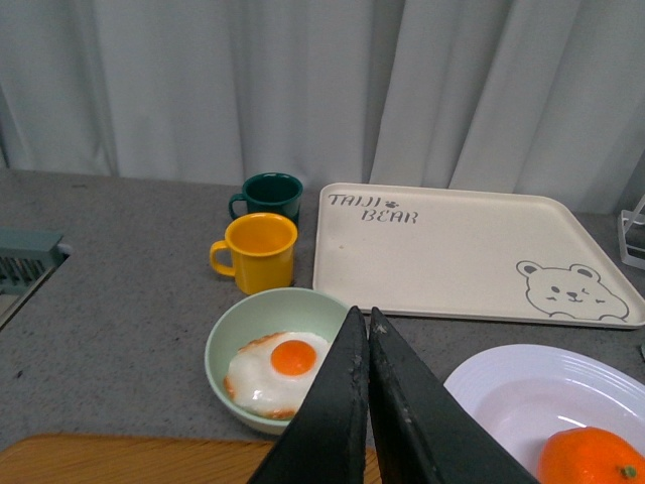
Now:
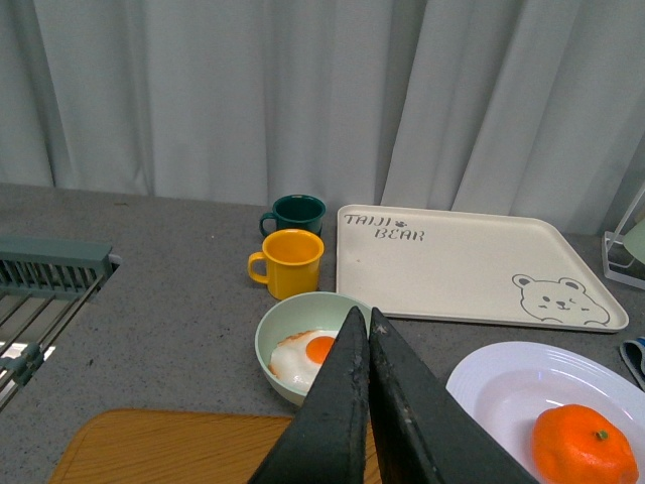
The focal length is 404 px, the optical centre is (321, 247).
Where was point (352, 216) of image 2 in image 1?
[337, 196]
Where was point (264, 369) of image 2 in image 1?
[213, 386]
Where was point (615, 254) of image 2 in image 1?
[633, 236]
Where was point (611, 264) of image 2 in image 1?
[629, 248]
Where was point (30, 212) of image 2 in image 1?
out of view
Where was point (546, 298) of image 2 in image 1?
[555, 289]
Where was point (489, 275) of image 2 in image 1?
[490, 263]
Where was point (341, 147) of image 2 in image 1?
[322, 118]
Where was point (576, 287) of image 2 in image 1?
[590, 275]
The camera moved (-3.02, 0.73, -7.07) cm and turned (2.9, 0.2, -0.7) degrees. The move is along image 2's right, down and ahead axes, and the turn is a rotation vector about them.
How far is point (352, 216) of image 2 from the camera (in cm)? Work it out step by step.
In image 1: (337, 196)
Lens distortion: small
With the camera's turn undone = (337, 196) rotated by (-2.9, -0.2, 0.7) degrees = (336, 217)
Parallax in x = 336 - 352 = -16 px
Pixels from centre = 336 - 321 = 15 px
Depth = (focal length × move right - pixels from centre × move ahead) / parallax = (404 × (-3.02) - 15 × (-7.07)) / (-16) = (-1220.08 - (-106.05)) / (-16) = -1114.03 / (-16) = 69.6 cm
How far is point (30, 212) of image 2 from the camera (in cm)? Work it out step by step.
In image 1: out of view, so can't triangulate
Depth ≈ 67.0 cm
